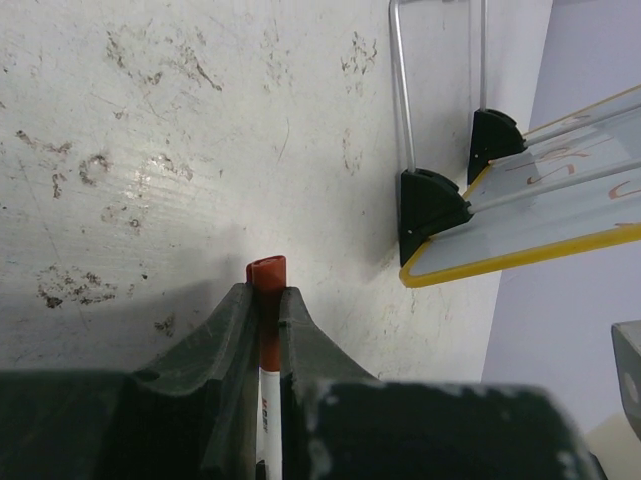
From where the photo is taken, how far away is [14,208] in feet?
0.311

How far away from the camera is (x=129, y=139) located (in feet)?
0.386

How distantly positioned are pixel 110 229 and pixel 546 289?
70.6 cm

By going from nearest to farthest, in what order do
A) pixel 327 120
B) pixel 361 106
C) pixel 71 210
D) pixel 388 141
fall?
pixel 71 210 → pixel 327 120 → pixel 361 106 → pixel 388 141

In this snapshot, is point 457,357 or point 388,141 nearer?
point 388,141

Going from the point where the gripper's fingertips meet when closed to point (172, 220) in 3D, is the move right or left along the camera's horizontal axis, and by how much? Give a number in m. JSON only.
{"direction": "left", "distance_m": 0.029}

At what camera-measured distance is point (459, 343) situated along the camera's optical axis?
0.497 meters

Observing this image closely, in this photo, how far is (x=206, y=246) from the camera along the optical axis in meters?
0.149

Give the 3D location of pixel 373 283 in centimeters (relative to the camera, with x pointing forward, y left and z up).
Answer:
(27.4, -3.2, -2.7)

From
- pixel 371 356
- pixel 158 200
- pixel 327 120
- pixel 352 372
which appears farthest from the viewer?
pixel 371 356

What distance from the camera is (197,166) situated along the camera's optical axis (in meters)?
0.140

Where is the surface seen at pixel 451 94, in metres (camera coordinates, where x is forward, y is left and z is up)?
(0.346, -0.101, 0.113)

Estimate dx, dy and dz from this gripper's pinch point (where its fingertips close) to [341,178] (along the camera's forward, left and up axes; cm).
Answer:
(7.3, -2.8, 5.0)

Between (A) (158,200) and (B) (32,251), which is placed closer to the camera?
(B) (32,251)

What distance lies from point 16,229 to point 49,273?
1.4cm

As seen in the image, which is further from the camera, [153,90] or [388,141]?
[388,141]

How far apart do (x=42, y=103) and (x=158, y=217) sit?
0.045 m

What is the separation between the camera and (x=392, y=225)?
286 mm

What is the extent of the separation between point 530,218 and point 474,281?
29.7 centimetres

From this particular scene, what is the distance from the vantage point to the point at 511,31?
0.483m

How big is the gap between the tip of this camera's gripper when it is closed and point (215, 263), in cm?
2.3

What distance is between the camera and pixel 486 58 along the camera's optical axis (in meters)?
0.418

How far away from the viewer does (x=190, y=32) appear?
0.426ft

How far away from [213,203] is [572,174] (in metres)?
0.206

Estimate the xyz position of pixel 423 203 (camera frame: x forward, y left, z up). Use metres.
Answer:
(0.275, -0.063, 0.022)

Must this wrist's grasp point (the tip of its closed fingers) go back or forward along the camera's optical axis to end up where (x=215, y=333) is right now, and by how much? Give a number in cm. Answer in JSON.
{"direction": "back", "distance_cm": 5.0}

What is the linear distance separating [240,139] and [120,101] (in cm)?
4.9
